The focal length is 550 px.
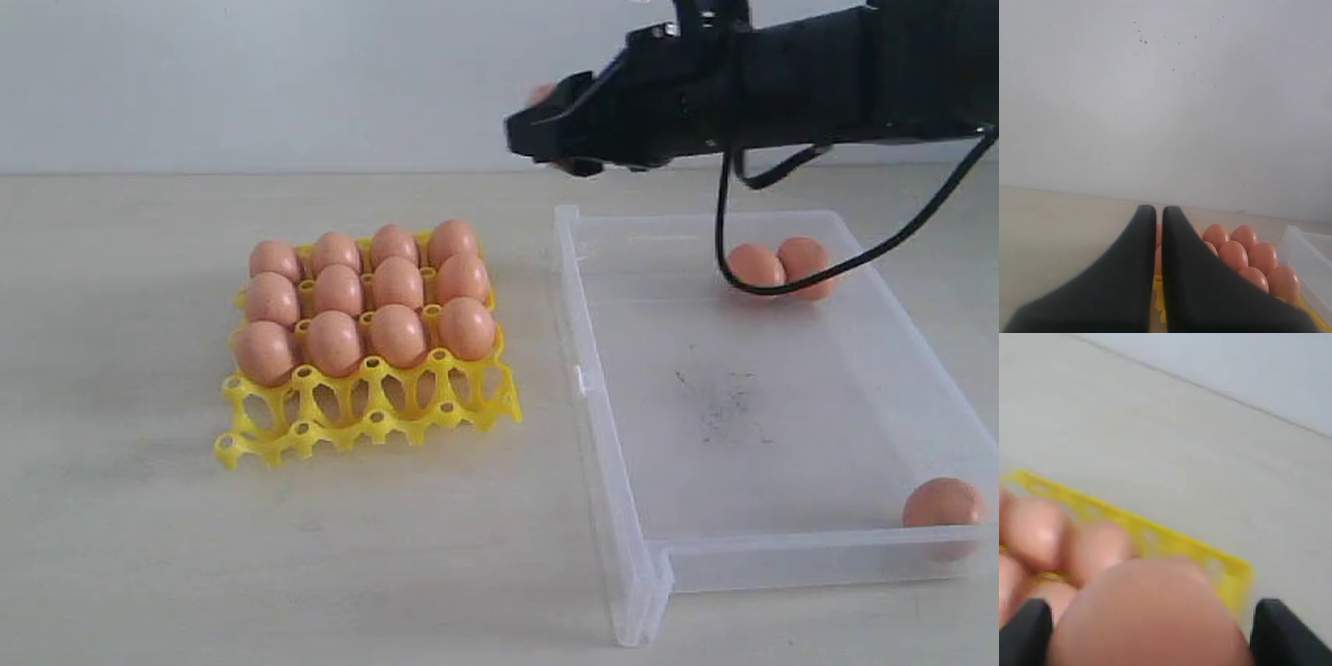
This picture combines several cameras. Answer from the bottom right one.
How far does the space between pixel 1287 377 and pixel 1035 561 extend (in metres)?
0.245

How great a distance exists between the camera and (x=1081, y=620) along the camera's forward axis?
0.329ft

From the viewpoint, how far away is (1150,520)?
41.7 centimetres

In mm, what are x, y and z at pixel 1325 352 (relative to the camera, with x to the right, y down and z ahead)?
(114, -105, 398)

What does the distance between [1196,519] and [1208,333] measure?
16.5 cm

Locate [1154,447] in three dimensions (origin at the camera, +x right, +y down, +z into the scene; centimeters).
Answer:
(-0.9, -4.5, 47.8)

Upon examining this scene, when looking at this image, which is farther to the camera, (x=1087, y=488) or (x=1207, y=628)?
(x=1087, y=488)

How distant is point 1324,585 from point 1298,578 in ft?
0.055

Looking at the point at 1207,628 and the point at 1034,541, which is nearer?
the point at 1207,628

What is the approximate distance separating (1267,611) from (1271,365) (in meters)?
0.366

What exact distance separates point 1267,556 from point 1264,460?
0.318 ft

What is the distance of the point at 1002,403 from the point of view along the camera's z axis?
545 millimetres

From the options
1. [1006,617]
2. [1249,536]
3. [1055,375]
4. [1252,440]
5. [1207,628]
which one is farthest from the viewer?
[1055,375]

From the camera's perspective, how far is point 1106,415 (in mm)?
515

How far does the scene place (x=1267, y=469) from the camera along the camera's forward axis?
44.6 centimetres

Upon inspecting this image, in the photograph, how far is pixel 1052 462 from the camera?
479 millimetres

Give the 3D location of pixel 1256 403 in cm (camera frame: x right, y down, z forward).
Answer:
(8.0, -8.5, 49.0)

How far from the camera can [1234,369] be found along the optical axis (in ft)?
1.573

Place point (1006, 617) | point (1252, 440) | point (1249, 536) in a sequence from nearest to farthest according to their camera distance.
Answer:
1. point (1006, 617)
2. point (1249, 536)
3. point (1252, 440)

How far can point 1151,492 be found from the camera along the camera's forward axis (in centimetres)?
44.2

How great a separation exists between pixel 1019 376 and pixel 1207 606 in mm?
520

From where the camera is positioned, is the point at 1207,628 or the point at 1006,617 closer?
the point at 1207,628

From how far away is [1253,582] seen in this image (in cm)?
37.6
